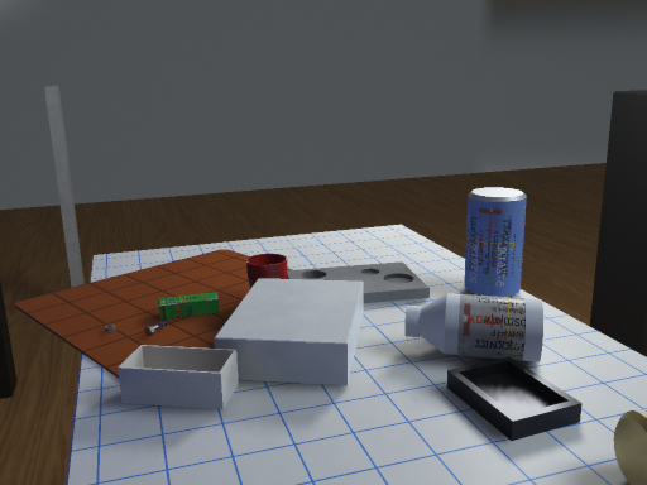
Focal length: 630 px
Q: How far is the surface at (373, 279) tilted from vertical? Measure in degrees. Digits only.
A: 86
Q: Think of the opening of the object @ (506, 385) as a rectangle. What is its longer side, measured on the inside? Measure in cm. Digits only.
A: 7
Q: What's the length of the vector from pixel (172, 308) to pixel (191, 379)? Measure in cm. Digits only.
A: 20
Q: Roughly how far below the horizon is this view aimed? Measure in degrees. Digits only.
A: 16
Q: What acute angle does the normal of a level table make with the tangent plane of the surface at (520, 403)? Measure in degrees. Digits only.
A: 90
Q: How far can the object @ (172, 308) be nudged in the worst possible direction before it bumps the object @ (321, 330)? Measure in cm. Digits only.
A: 4
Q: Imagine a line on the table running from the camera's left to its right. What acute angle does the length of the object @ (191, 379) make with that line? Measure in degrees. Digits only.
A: 9
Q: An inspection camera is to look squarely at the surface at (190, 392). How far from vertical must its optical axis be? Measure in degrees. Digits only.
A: 90
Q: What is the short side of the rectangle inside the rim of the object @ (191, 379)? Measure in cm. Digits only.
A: 4
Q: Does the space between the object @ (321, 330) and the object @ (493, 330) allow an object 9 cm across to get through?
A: no
